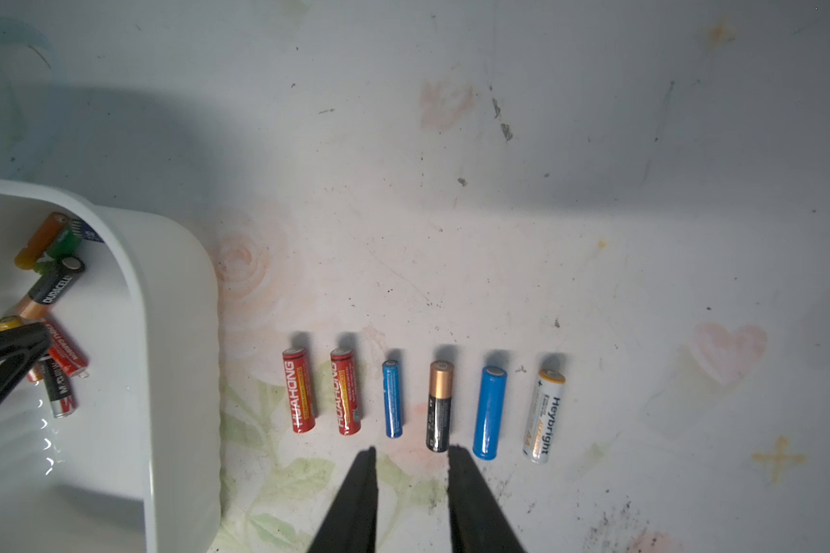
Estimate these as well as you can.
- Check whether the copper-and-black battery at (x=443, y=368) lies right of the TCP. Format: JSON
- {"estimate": true}
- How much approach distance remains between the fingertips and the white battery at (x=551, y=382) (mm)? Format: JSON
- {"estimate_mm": 71}
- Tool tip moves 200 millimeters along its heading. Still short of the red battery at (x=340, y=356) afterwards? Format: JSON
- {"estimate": false}
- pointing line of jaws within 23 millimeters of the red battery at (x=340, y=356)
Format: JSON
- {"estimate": false}
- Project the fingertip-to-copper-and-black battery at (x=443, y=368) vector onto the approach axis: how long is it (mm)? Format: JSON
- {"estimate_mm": 80}
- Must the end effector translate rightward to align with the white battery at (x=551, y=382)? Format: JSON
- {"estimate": true}
